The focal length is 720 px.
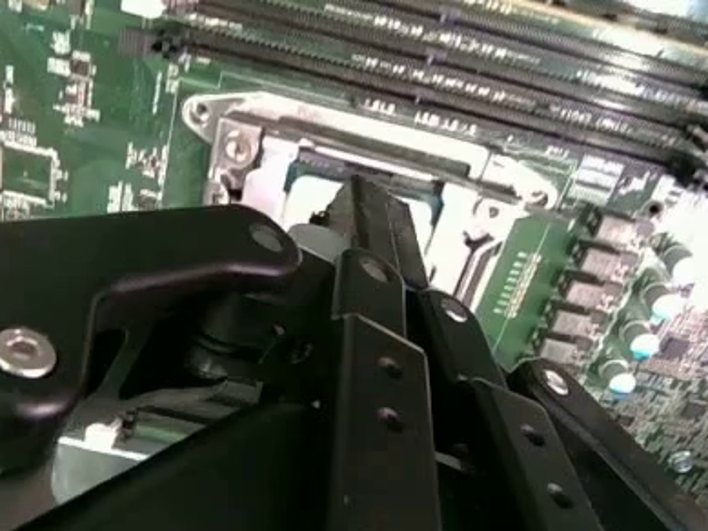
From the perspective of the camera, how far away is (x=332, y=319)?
104 mm

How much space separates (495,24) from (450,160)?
37 mm

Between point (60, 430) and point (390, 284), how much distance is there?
63mm

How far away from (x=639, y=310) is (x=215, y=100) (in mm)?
138

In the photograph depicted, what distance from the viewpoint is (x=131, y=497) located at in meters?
0.068

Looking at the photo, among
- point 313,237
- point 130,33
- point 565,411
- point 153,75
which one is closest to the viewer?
point 565,411

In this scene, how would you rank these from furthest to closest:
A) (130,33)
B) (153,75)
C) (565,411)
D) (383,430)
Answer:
(153,75), (130,33), (565,411), (383,430)

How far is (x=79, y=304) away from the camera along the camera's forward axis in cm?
8.1

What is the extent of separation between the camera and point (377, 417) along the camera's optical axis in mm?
84

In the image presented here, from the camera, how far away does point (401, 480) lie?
0.076 metres

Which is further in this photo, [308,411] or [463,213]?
[463,213]

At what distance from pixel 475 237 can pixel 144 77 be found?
100mm

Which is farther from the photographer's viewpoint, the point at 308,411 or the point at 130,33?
the point at 130,33

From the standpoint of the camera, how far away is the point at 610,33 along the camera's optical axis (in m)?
0.179

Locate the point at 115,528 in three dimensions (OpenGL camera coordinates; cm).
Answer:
(-2.2, -2.4, -6.4)

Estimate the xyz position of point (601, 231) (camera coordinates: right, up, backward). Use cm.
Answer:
(6.7, 0.9, -20.0)

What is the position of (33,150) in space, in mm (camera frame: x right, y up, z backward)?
(-89, 32, -196)

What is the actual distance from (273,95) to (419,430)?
0.123 meters

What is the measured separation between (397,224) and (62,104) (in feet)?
0.329

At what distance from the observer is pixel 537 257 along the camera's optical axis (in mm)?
211

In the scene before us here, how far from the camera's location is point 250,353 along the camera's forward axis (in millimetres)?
111

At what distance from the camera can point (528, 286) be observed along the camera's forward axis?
21.6 centimetres

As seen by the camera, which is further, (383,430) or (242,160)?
(242,160)
